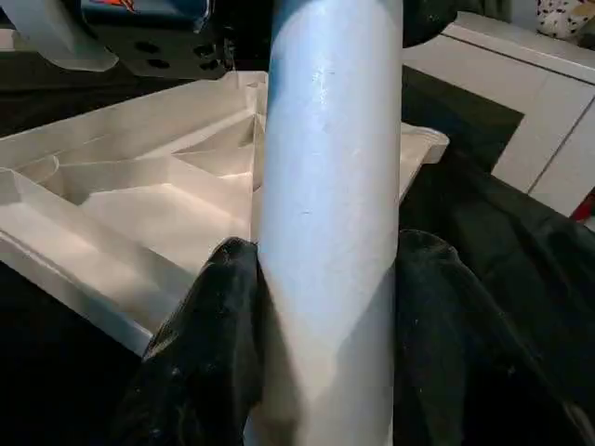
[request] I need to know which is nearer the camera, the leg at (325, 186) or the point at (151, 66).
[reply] the leg at (325, 186)
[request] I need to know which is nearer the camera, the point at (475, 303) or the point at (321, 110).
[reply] the point at (475, 303)
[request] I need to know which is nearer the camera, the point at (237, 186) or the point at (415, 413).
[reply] the point at (415, 413)
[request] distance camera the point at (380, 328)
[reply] about 91 mm
